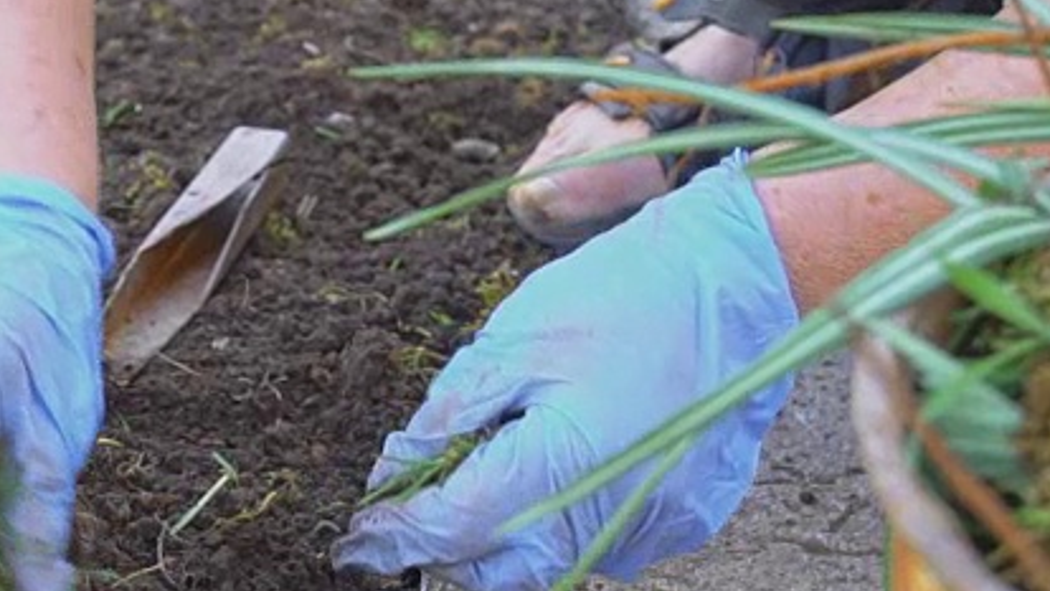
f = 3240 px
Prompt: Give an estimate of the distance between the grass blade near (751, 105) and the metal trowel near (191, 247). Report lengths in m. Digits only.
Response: 0.618

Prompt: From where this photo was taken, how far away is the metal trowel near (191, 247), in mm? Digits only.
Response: 1495

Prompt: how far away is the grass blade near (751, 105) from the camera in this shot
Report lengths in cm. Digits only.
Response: 90.0

